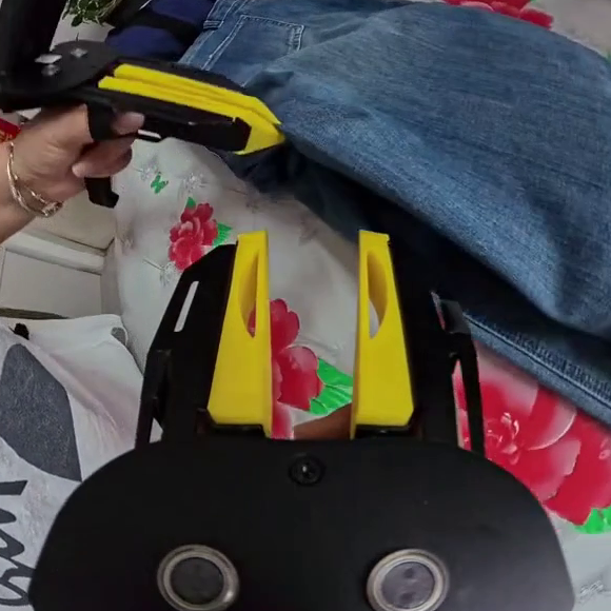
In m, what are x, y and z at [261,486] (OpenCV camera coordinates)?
(-0.007, 0.033, 0.049)

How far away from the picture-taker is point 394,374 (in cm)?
7.3

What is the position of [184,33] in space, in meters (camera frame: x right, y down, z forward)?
(-0.260, -0.563, 0.413)

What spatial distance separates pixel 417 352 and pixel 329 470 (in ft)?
0.131

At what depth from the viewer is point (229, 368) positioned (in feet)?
0.243

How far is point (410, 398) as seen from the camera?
6.8 centimetres

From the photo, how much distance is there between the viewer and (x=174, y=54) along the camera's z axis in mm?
429

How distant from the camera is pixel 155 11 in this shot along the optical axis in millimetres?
406

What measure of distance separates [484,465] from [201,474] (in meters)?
0.054

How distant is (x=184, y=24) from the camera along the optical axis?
0.403 meters

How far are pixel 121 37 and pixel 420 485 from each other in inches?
34.60

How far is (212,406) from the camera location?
6.7 centimetres

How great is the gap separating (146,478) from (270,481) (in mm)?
24

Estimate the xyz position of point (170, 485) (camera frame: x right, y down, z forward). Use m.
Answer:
(-0.024, 0.035, 0.048)

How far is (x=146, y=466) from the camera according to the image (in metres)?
0.050

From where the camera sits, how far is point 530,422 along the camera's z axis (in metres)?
0.173
